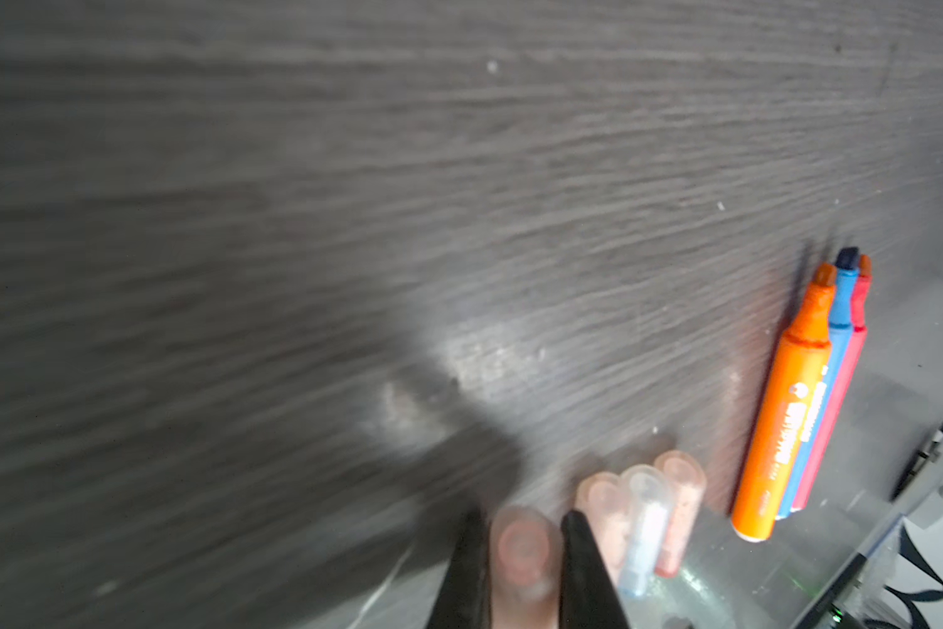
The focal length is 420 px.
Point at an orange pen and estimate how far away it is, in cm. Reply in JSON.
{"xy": [802, 354], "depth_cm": 14.5}
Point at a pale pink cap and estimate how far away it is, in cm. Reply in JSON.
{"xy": [676, 464], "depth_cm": 13.1}
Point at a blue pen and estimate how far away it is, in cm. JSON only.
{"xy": [847, 257], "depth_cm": 14.2}
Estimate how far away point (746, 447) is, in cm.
17.6
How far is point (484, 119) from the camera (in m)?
0.06
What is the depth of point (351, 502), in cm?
7.5
